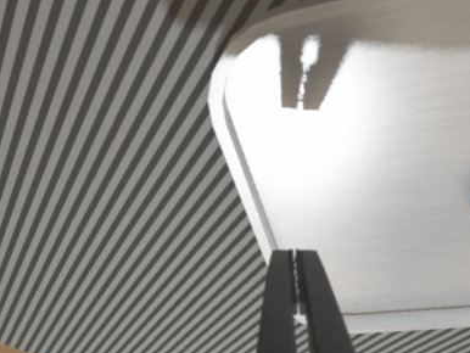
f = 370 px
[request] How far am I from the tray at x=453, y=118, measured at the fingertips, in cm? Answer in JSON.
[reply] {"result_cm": 9.2}
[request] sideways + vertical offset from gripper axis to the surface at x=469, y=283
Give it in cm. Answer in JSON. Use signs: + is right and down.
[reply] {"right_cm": 11.1, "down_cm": 7.6}
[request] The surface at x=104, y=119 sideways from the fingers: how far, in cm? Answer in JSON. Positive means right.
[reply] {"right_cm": -8.9}
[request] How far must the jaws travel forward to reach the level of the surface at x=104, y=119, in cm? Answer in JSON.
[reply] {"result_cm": 6.1}
